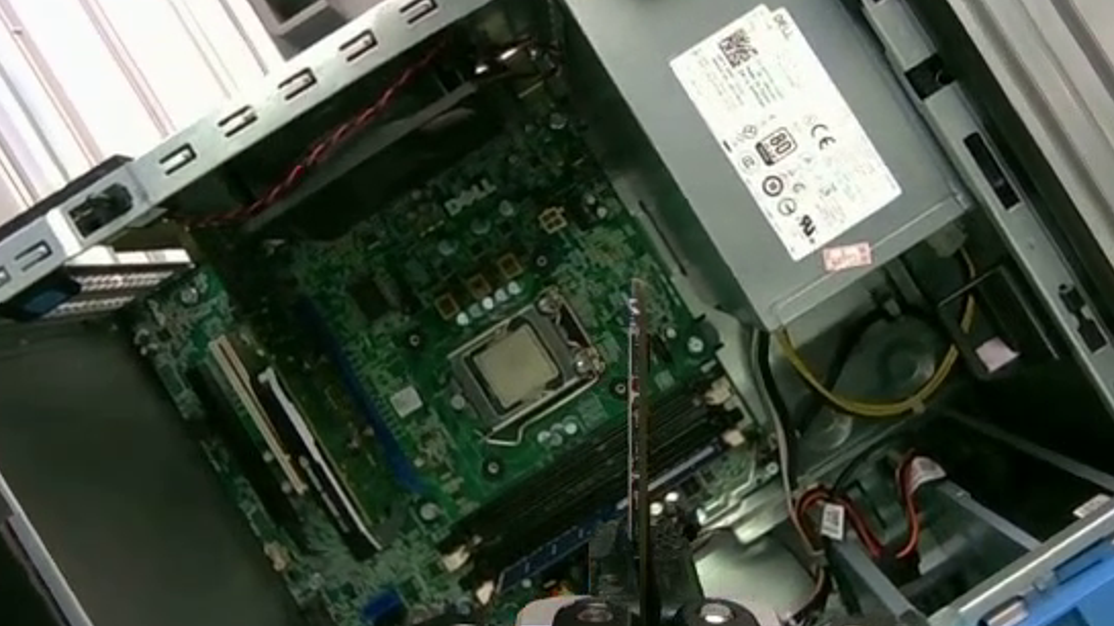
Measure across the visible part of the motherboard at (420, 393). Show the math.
Actual size ~ 24.3 cm
Endpoints: (234, 499), (660, 259)
Size in the image = sqrt((660 - 234)**2 + (499 - 259)**2) = 489 px
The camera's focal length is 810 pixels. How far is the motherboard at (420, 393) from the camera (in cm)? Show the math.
Depth = focal length * actual size / size in the image = 810 * 24.3 / 489 = 40.3 cm
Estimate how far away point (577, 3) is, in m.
0.266
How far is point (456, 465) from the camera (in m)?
0.403
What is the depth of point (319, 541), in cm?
40.0
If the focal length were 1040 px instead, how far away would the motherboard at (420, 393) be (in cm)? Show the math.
Depth = focal length * actual size / size in the image = 1040 * 24.3 / 489 = 51.7 cm
